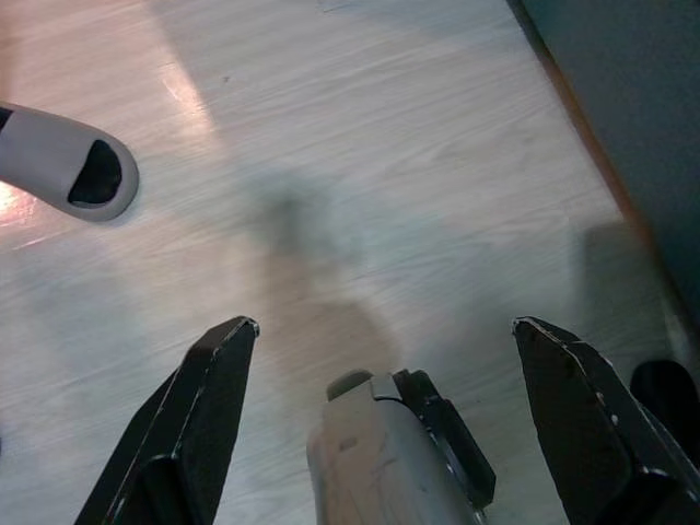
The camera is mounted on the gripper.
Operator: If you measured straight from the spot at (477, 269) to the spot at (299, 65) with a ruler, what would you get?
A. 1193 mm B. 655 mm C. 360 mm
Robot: C
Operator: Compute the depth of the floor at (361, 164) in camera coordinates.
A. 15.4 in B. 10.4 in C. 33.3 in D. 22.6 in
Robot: D
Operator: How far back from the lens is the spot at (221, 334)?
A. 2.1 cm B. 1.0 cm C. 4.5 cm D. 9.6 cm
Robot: D
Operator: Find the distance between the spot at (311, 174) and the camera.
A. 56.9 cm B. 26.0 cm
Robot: A
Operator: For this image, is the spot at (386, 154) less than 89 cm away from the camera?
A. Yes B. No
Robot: A
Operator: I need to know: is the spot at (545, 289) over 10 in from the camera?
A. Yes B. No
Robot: A
